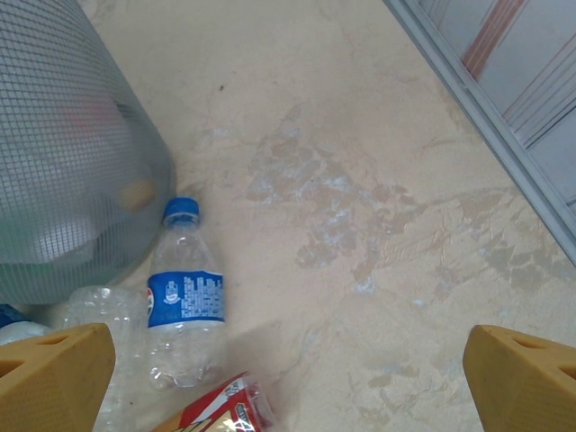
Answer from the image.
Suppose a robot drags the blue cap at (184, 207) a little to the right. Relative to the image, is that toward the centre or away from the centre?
Toward the centre.
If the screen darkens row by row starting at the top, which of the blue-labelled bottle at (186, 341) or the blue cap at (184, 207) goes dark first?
The blue cap.
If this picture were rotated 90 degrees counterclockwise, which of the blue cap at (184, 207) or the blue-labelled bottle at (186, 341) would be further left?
The blue cap.
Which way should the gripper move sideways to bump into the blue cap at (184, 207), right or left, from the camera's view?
Left.
